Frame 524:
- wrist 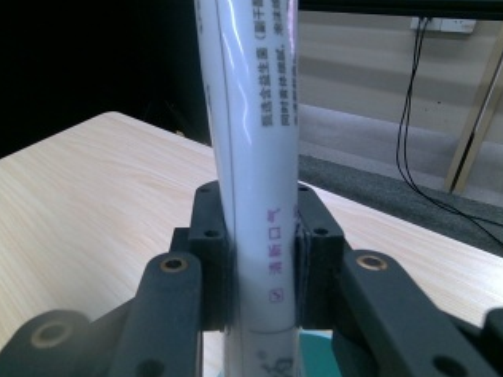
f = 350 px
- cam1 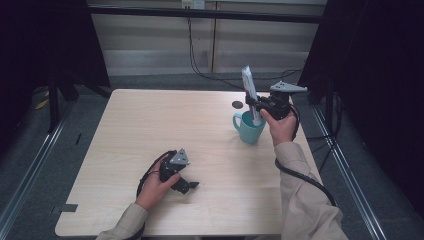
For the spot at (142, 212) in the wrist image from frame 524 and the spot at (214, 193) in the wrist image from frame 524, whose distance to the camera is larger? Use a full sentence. Given the spot at (142, 212) in the wrist image from frame 524 and the spot at (214, 193) in the wrist image from frame 524, the farther one from the lens is the spot at (142, 212) in the wrist image from frame 524.
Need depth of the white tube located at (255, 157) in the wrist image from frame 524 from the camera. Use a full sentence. The estimated depth of the white tube located at (255, 157) in the wrist image from frame 524 from the camera is 3 in.
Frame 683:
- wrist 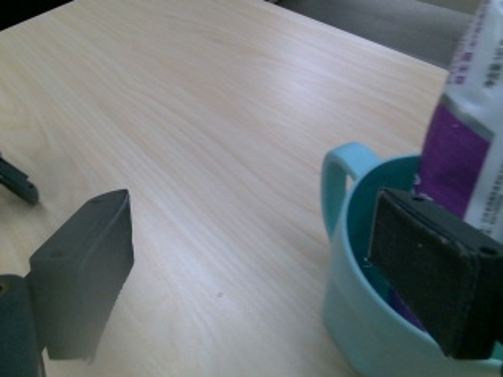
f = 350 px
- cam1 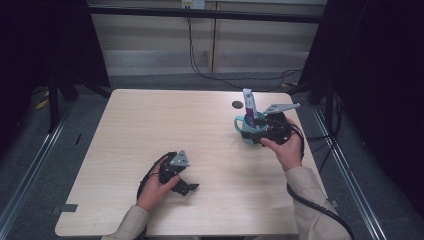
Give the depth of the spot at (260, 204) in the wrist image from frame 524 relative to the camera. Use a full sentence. Relative to the camera, the spot at (260, 204) in the wrist image from frame 524 sits at a depth of 3 in.
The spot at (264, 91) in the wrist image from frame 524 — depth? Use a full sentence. Along the camera's viewing axis, the spot at (264, 91) in the wrist image from frame 524 is 3 in out.
